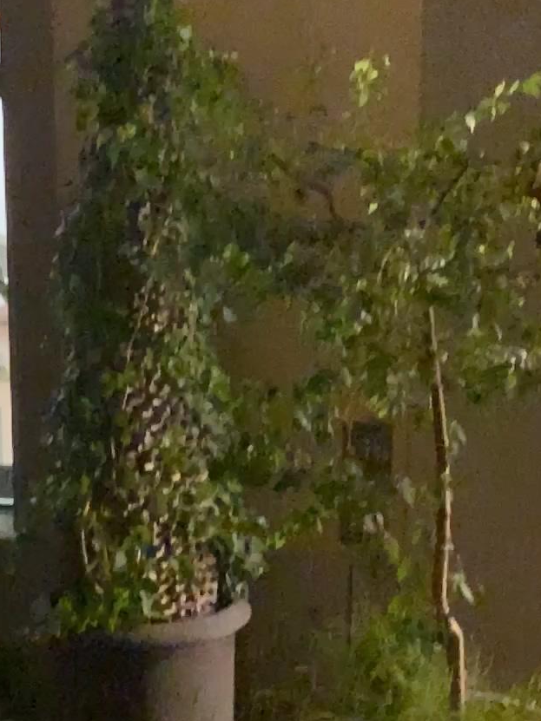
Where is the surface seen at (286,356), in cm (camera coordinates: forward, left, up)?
(330, -4, 1)

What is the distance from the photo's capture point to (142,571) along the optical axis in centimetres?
346

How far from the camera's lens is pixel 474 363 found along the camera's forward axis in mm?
2491

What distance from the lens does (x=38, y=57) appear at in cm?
408

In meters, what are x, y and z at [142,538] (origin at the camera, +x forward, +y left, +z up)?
(3.46, 0.32, -0.45)

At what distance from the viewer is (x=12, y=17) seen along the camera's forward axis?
4123 millimetres

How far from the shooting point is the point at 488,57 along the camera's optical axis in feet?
12.2

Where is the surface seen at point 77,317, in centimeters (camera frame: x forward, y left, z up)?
(353, 49, 11)

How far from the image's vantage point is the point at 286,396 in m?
3.18

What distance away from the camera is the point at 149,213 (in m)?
3.42

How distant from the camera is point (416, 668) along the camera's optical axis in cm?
294

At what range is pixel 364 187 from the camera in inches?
103
